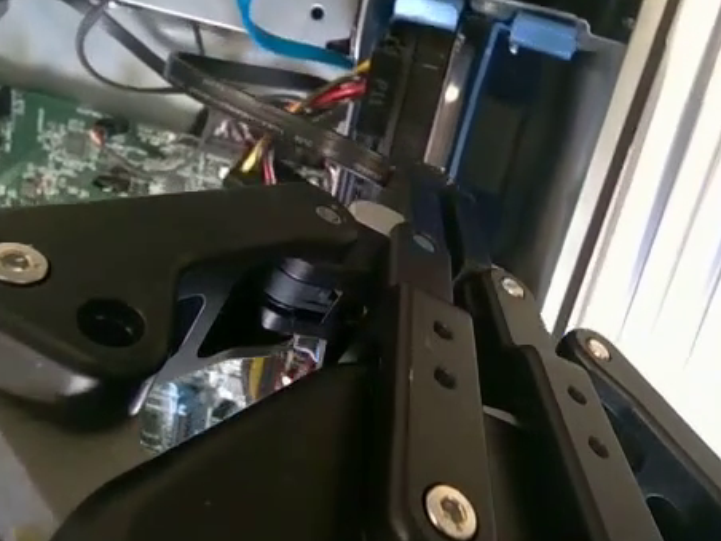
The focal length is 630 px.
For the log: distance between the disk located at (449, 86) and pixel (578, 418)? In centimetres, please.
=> Looks like 11.4 centimetres.
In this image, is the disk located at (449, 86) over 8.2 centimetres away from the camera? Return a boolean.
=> True
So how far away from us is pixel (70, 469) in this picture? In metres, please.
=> It's about 0.066 metres away.
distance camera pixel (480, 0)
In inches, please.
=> The depth is 6.3 inches.
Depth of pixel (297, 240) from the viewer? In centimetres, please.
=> 10.3 centimetres or so.
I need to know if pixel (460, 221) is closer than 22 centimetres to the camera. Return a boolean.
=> True
